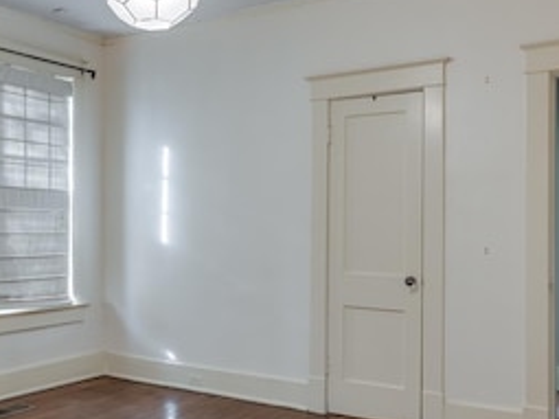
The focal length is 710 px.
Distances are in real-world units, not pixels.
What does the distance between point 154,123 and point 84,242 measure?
116cm

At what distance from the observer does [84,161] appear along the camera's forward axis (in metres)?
5.83

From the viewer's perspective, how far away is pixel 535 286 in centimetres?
437

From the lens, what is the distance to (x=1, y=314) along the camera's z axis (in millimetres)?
5004

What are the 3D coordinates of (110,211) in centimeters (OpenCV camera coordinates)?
(-148, 2, 602)

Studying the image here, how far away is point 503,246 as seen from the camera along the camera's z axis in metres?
4.49

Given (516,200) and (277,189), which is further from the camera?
(277,189)

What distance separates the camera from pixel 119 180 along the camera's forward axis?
598cm

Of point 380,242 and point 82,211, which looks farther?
point 82,211

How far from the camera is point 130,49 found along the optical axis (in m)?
5.95

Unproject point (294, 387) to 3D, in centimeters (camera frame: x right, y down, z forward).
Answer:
(9, 129, 517)

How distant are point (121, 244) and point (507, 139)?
10.4 ft

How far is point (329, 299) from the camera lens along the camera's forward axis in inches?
199

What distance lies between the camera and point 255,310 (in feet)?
17.6

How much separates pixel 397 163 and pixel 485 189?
60 centimetres

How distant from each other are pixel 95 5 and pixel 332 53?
1.77 meters

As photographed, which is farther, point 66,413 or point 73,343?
point 73,343

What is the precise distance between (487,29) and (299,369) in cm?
260

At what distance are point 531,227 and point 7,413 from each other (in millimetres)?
3597

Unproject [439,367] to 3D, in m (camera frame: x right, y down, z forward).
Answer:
(0.99, 1.01, 4.65)

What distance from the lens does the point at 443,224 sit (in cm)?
467
